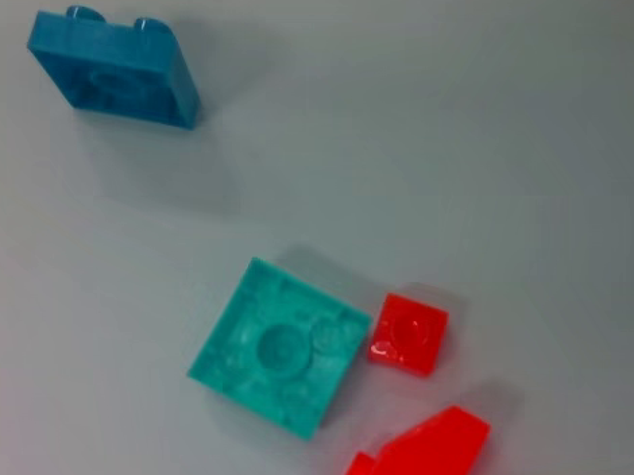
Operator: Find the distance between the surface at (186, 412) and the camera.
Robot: about 196 mm
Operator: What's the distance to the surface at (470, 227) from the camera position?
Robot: about 205 mm
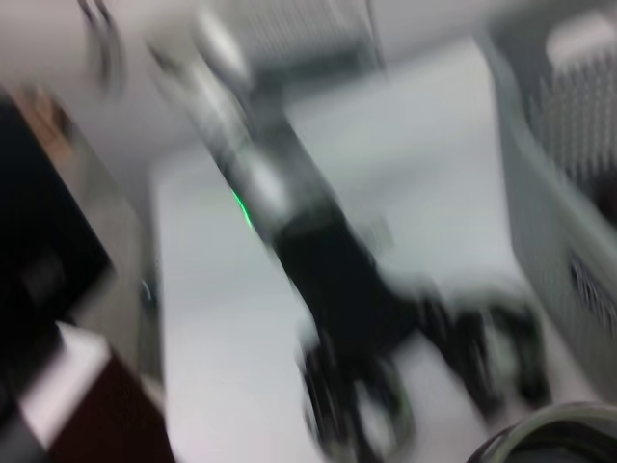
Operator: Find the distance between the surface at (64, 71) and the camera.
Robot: about 705 mm
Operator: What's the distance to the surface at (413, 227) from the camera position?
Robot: about 610 mm
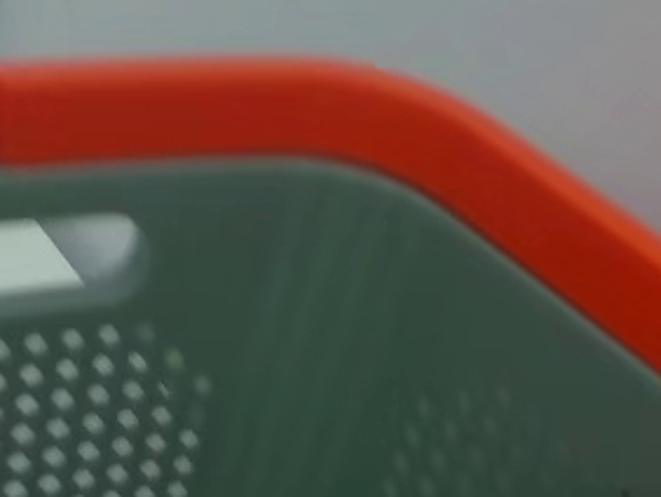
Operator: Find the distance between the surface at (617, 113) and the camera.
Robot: about 430 mm
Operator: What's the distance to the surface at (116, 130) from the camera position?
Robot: about 332 mm
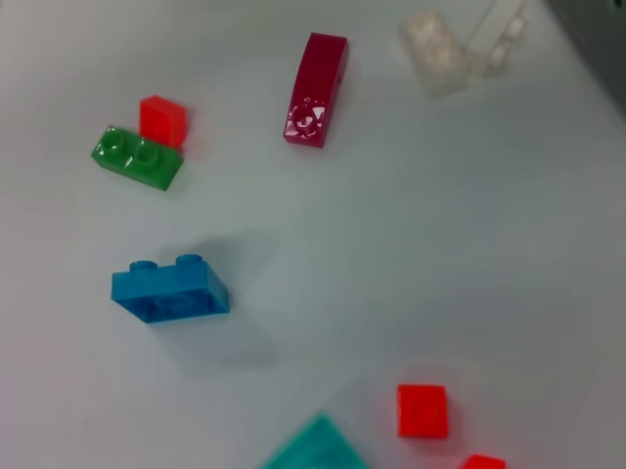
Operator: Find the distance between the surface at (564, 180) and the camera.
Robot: about 226 mm
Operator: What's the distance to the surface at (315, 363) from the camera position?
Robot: about 209 mm
